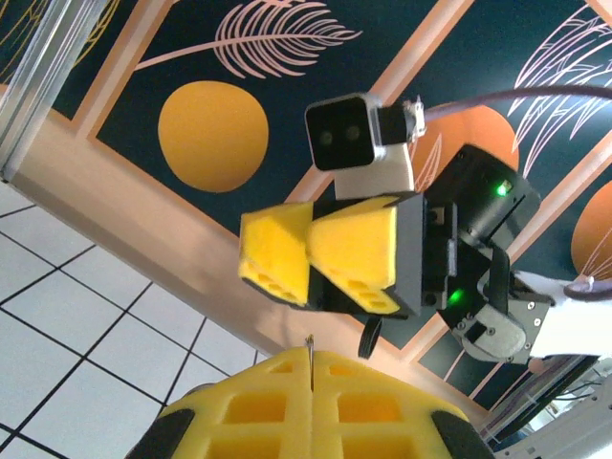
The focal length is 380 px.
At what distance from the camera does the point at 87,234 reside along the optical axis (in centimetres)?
61.7

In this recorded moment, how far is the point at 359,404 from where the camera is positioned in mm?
72

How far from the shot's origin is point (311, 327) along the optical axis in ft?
2.331

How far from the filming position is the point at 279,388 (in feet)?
0.235

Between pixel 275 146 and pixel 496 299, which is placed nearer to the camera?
pixel 496 299

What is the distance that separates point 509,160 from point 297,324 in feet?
1.527

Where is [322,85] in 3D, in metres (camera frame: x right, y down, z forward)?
(0.029, -0.227, 0.587)

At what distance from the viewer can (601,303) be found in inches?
12.00

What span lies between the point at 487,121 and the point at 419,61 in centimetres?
14.7

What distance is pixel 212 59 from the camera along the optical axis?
1.888ft

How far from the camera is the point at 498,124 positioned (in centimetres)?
60.5

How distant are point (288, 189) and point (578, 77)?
1.594 feet

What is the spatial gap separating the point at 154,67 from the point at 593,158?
72.4 cm

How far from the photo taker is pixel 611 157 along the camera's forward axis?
0.621 m

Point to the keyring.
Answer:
(311,345)

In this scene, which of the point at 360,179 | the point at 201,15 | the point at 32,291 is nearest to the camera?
the point at 360,179

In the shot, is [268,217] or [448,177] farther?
[448,177]

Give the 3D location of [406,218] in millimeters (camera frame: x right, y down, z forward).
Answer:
(44, -6, 164)
